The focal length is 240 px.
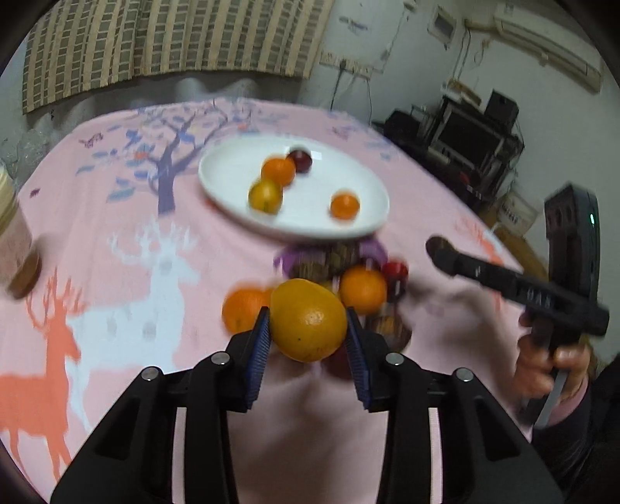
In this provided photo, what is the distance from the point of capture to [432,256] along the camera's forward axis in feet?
0.57

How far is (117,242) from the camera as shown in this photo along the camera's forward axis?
0.19 meters

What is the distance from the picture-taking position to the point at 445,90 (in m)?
1.04

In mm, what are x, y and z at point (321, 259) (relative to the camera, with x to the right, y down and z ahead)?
(14, 4, 218)

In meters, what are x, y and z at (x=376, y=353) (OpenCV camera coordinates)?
(0.026, 0.036, 0.081)

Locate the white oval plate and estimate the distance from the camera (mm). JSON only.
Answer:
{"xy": [233, 171], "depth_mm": 307}

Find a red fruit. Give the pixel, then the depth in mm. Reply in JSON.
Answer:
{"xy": [395, 270], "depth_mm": 226}

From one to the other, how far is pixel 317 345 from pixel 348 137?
59.9 centimetres

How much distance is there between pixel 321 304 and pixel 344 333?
0.059 ft

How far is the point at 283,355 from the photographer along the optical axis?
0.540 ft

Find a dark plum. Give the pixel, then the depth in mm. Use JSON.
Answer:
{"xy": [300, 160], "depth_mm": 327}

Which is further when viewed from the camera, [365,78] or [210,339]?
[365,78]

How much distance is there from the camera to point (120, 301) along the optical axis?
152mm

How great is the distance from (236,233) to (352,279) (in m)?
0.12

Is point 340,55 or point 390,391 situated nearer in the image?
point 390,391

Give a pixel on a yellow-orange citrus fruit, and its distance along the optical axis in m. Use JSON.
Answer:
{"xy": [308, 320], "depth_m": 0.099}

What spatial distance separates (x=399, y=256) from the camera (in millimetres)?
280

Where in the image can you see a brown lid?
(26,274)

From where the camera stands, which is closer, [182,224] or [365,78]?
[182,224]

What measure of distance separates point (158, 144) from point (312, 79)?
100.5 centimetres

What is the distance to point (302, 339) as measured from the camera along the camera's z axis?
0.10m

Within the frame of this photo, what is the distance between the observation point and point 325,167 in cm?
38.3
